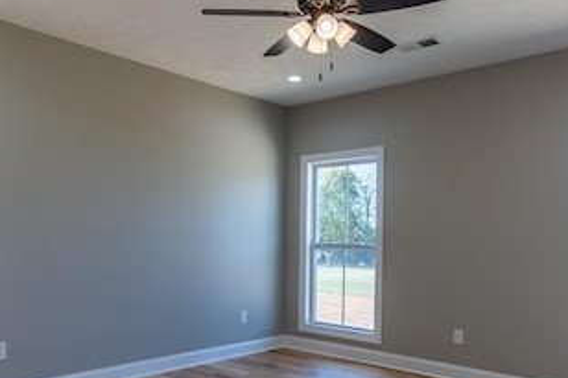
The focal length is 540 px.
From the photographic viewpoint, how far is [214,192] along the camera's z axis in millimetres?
5303

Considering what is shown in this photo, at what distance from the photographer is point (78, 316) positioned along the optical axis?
413 centimetres

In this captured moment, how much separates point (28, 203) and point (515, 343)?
13.0 ft

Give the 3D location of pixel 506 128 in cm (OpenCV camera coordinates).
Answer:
(184, -49, 460)

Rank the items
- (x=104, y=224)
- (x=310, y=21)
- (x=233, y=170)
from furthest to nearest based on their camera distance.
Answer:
1. (x=233, y=170)
2. (x=104, y=224)
3. (x=310, y=21)

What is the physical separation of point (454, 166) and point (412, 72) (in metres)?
0.93

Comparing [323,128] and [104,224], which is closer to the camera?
[104,224]

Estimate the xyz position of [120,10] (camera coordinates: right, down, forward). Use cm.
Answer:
(-109, -117, 361)

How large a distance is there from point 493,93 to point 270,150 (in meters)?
2.35

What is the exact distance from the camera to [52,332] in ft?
13.0

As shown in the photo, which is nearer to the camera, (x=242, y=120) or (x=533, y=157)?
(x=533, y=157)

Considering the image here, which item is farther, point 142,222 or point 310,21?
point 142,222

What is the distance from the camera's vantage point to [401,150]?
5.25 metres

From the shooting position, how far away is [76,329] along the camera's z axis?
162 inches

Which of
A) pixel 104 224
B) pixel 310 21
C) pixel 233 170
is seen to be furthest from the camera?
pixel 233 170

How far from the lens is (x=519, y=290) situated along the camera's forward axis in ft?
14.4

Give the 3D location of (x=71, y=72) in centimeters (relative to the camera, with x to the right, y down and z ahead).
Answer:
(-167, -90, 421)

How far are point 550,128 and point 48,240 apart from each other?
4.00 m

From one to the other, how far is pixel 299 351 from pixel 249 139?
7.73 ft

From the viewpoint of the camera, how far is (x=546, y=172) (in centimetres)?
436

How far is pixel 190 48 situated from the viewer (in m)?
4.31

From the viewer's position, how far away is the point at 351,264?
5.62 m

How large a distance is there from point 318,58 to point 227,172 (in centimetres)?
152
